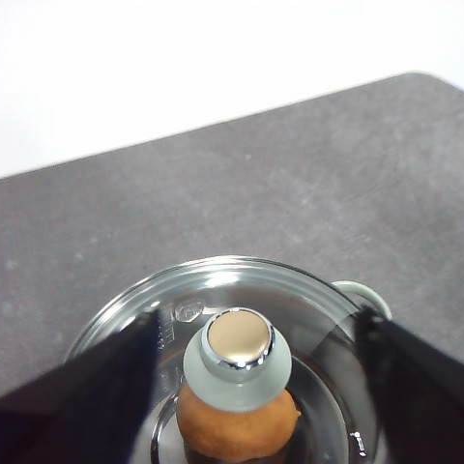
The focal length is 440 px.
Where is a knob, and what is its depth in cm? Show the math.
Location: (237, 353)
Edge pixels: (201, 399), (273, 327)
Apparent size = √((273 - 201)² + (399 - 327)²) = 102 px
Actual size ≈ 6.3 cm
Depth = focal length × actual size / apparent size = 440 × 6.3 / 102 = 27.2 cm
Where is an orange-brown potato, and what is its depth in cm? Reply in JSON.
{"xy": [237, 429], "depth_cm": 30.0}
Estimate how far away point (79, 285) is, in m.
0.543
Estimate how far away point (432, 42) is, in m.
1.063
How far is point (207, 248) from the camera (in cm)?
59.9
